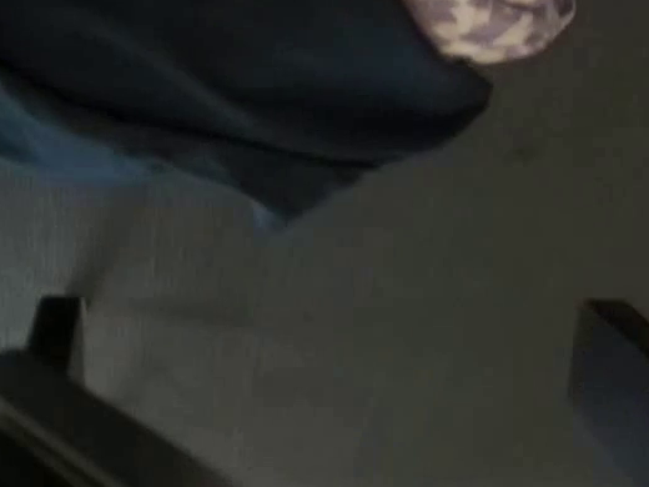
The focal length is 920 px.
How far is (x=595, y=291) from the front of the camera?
216.8 cm

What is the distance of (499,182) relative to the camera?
1958 mm

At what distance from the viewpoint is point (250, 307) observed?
92.34 inches

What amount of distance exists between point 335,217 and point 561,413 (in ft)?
2.855

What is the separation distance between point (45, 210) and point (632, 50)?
131.1 cm

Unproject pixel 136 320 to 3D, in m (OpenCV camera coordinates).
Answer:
(-0.506, 0.209, 2.438)

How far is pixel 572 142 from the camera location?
1868 millimetres

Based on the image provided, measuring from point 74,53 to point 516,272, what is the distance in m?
1.887

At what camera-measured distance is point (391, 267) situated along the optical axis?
218.0cm

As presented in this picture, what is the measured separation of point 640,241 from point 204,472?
2.053 metres

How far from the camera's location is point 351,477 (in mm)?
2857

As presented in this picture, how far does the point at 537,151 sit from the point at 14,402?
184.7 centimetres

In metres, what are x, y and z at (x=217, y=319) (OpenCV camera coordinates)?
(-0.280, 0.197, 2.386)

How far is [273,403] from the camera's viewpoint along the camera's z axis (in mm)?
2633

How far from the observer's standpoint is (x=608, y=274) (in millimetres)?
2125

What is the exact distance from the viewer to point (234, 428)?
9.034ft

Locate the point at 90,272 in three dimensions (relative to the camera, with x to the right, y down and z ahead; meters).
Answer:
(-0.604, 0.078, 2.314)
